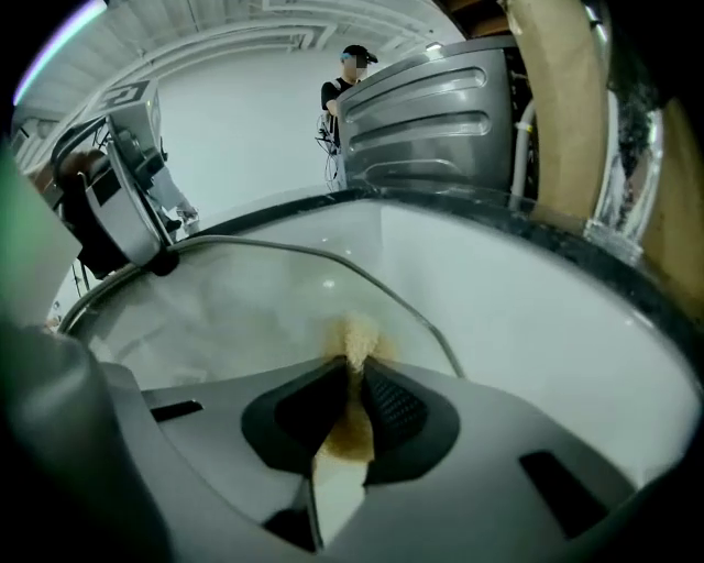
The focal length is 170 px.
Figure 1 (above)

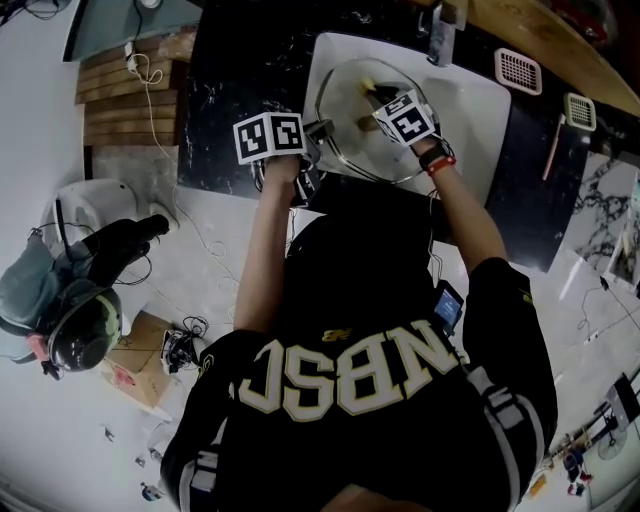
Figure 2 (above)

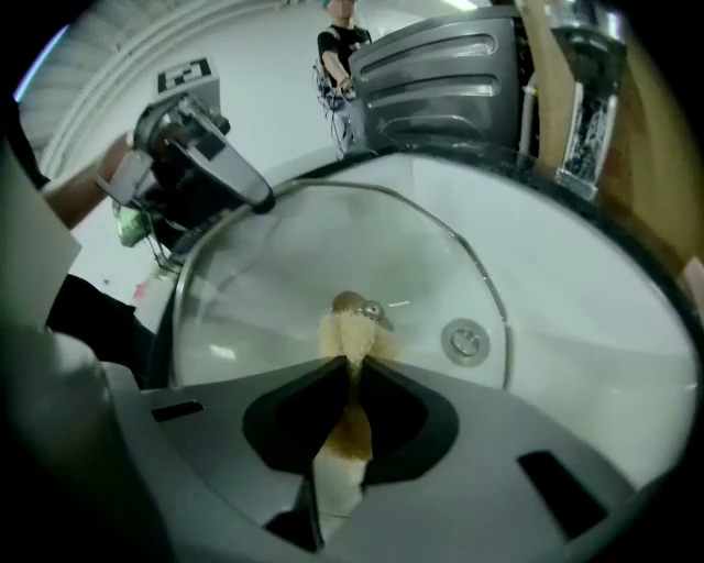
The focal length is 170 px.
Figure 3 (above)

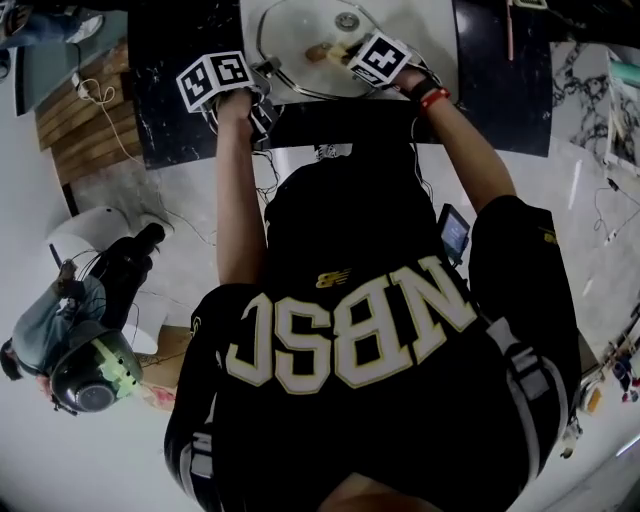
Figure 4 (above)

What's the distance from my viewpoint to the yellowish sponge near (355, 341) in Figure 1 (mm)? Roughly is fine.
112 millimetres.
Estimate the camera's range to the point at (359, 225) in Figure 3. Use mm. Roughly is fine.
Maybe 231 millimetres.
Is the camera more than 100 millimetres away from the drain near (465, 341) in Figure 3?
Yes
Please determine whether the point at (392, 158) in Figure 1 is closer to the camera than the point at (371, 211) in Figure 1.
No
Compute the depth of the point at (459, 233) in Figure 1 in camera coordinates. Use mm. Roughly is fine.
Roughly 115 millimetres from the viewpoint.
